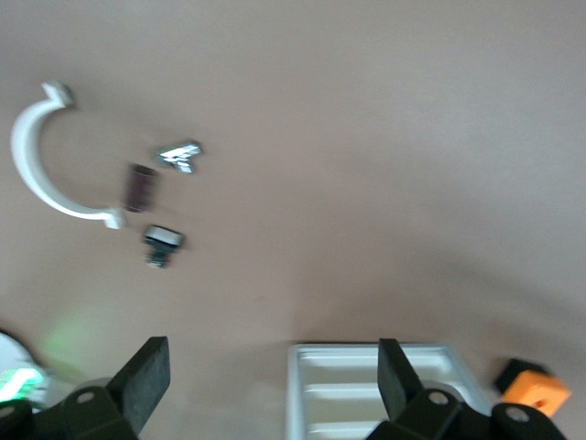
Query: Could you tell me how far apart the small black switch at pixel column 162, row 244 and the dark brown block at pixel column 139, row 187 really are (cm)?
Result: About 8.6 cm.
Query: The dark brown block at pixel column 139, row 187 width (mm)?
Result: About 43 mm.
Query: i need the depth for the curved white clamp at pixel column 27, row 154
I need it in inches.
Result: About 18.5 in.
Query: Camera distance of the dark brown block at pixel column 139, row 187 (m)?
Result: About 0.488 m.
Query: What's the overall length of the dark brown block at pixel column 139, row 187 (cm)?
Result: About 6.6 cm.
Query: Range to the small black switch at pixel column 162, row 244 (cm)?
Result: About 51.1 cm.
